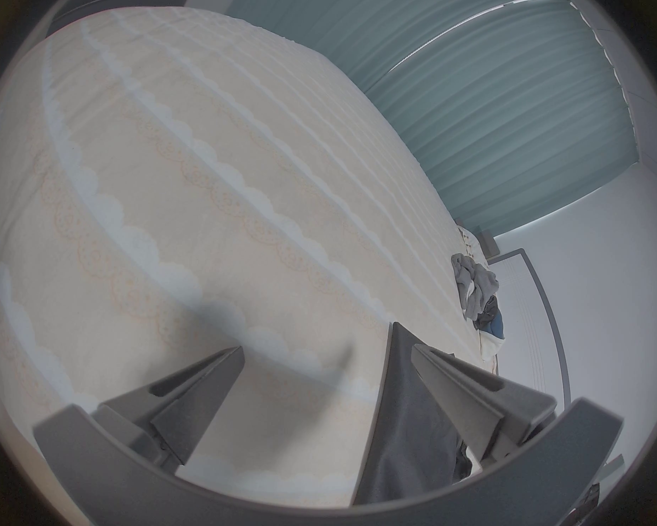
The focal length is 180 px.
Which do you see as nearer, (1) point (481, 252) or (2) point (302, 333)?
(2) point (302, 333)

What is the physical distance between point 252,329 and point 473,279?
25.70 inches

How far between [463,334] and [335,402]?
450 millimetres

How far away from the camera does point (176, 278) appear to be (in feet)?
0.252

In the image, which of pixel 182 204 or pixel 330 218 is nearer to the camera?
pixel 182 204

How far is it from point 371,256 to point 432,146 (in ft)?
4.839

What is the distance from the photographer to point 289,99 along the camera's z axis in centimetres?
20.5

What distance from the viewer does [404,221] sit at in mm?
318

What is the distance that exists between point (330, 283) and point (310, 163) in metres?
0.131

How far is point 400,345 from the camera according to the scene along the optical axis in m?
0.167

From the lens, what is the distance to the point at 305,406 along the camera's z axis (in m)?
0.097

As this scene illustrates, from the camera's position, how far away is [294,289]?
0.404 feet

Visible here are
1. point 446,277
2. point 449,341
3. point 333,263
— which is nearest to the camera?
point 333,263

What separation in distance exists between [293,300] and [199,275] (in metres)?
0.059

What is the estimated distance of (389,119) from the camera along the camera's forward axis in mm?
1108

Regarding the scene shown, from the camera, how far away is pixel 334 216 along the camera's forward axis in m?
0.179

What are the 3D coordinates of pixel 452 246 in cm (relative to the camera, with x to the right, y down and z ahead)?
(48.8, -6.5, 64.1)

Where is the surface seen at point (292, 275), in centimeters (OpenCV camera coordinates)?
(-2.5, 0.9, 12.6)

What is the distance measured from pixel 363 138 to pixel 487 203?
160.2 cm

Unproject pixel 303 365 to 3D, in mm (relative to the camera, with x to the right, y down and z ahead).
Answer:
(-16, 65, 108)

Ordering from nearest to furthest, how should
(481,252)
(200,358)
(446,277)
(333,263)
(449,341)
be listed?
(200,358) < (333,263) < (449,341) < (446,277) < (481,252)

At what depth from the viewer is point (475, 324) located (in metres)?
0.546
